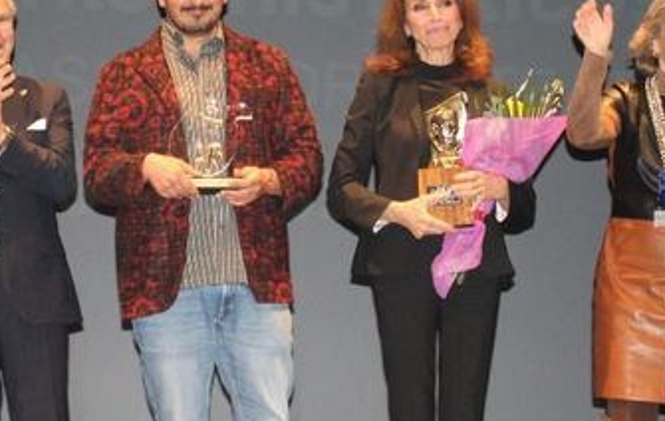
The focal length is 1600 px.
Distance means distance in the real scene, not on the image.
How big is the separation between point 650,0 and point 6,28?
2.36 metres

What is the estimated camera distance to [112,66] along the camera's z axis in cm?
433

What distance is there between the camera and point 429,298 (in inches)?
164

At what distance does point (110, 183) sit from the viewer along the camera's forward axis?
13.5 feet

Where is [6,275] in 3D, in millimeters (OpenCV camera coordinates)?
(-842, 167, 4167)

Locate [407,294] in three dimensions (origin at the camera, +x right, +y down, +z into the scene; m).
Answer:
(0.20, 0.22, 4.17)

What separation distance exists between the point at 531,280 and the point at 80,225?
154 cm

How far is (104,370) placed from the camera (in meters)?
5.39

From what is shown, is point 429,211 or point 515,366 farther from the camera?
point 515,366

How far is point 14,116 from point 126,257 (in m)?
0.50

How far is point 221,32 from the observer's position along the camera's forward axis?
4351 millimetres

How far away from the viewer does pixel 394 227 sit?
13.7 feet

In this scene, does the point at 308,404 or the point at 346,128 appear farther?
the point at 308,404

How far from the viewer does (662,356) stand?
4.04 meters

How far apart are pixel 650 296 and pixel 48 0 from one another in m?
2.42

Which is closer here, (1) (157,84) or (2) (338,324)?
(1) (157,84)

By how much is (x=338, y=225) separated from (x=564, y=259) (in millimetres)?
787

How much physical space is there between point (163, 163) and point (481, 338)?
0.93 m

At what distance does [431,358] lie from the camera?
417 centimetres

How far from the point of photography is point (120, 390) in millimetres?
5387

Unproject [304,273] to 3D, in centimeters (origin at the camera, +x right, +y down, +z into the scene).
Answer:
(-9, 21, 544)
